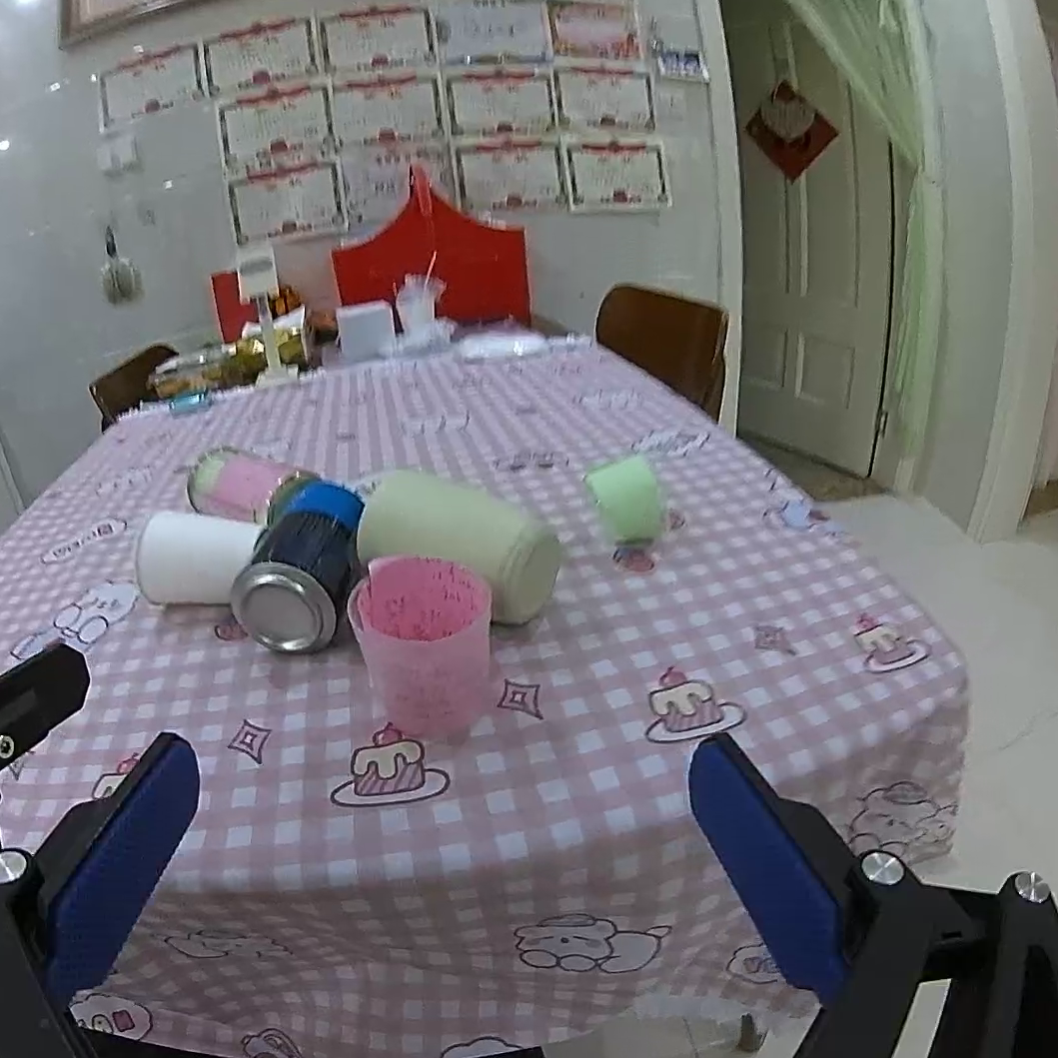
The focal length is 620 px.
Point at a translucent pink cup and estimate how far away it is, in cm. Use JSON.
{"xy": [425, 646], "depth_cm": 26.2}
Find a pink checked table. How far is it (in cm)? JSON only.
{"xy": [594, 796], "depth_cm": 25.5}
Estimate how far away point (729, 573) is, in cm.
38.5
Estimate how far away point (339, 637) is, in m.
0.38
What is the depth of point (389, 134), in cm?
119.4
